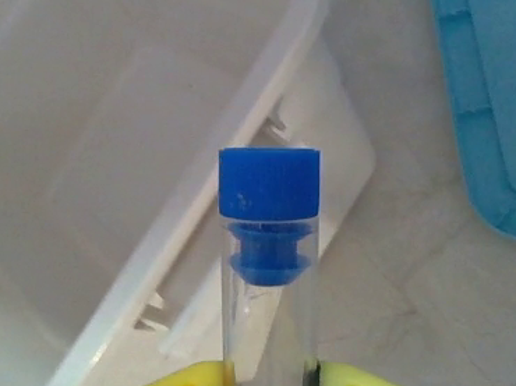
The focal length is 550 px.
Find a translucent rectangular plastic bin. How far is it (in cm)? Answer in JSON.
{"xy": [39, 120], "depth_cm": 47.9}
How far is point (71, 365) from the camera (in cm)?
20.8
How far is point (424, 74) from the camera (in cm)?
37.0
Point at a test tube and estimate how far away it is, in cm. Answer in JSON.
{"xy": [269, 187], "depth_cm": 7.7}
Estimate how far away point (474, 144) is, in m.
0.33
